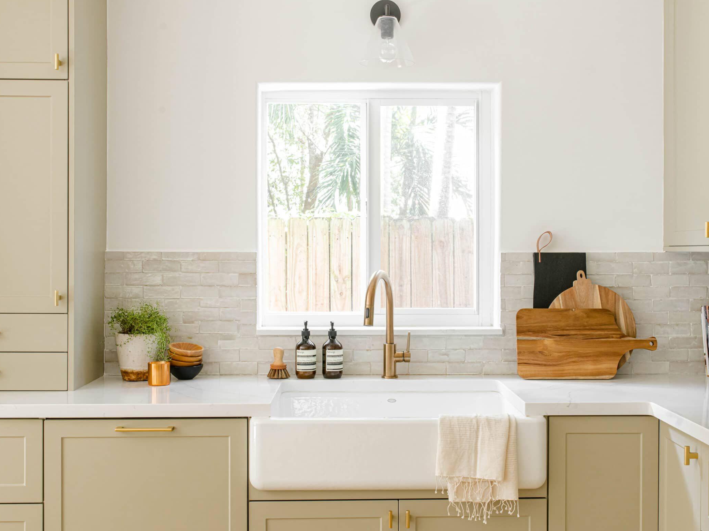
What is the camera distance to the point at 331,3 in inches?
101

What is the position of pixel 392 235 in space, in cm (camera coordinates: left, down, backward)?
(-16, -13, -271)

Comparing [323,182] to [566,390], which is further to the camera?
[323,182]

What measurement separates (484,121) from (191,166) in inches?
48.1

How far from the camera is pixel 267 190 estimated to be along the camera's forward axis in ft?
8.94

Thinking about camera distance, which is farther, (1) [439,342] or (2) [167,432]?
(1) [439,342]

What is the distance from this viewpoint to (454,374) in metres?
2.57

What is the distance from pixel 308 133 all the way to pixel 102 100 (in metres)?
0.81

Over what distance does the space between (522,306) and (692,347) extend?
706mm

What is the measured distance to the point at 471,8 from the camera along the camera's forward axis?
255cm

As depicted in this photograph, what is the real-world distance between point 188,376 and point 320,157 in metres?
1.04

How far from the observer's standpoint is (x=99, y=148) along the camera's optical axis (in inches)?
98.3

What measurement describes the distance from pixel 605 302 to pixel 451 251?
651 mm

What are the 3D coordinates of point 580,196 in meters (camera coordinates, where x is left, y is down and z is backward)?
(-0.92, -0.28, -2.56)

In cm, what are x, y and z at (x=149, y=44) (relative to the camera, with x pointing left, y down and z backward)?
(82, -88, -257)

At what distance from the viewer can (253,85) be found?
2565 millimetres

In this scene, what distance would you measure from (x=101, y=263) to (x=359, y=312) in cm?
105

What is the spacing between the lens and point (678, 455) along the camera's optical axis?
1.87 metres

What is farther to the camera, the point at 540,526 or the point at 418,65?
the point at 418,65

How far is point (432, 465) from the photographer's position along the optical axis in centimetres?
194

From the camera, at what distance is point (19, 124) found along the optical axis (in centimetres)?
226
